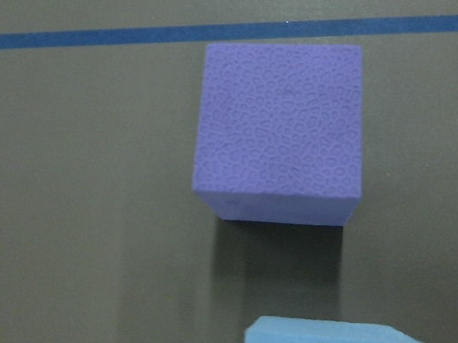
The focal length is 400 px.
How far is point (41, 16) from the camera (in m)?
0.239
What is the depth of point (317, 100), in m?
0.149
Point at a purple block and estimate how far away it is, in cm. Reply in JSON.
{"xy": [279, 151], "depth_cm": 14.5}
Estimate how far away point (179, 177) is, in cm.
20.9
